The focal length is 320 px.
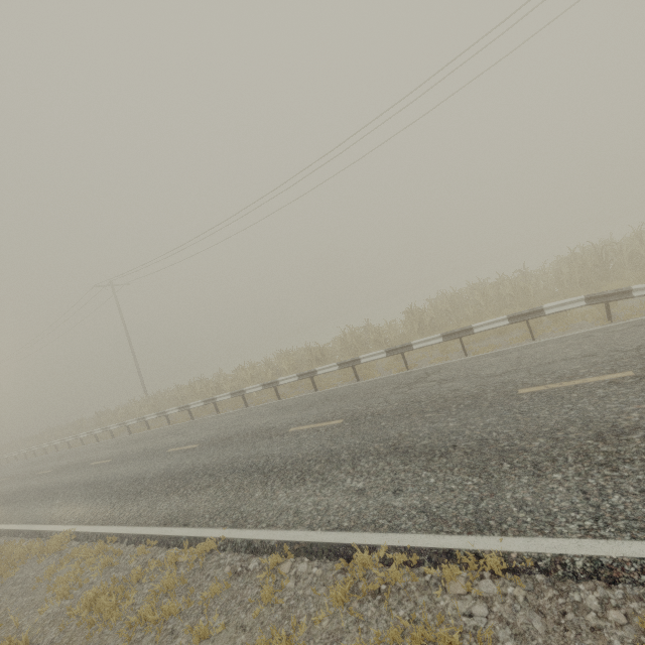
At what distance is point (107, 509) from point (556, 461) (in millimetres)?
10438

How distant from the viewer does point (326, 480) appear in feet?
19.5

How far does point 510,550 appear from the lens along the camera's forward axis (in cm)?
338

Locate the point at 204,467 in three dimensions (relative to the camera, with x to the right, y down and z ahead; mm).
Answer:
(-3273, 3997, 8914)

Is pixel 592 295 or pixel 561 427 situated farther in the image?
pixel 592 295

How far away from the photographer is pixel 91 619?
4.79 meters

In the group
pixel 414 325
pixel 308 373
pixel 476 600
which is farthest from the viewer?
pixel 414 325

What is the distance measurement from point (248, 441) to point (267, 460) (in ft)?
6.61

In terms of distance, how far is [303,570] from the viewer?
431 cm

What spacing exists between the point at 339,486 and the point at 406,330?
38.7ft

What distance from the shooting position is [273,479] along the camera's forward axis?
22.1ft

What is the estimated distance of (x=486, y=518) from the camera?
3.85m

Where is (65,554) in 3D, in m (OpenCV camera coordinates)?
(-5.91, 5.33, 7.40)

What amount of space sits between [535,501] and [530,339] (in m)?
7.70

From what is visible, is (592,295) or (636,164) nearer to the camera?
(592,295)

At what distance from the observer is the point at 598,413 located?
485cm

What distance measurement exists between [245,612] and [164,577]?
211cm

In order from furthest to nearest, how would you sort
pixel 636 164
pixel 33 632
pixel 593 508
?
1. pixel 636 164
2. pixel 33 632
3. pixel 593 508

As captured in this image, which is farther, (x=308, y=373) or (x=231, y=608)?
(x=308, y=373)

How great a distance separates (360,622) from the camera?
11.1 ft

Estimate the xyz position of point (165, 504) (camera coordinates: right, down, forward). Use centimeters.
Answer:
(-369, 428, 759)
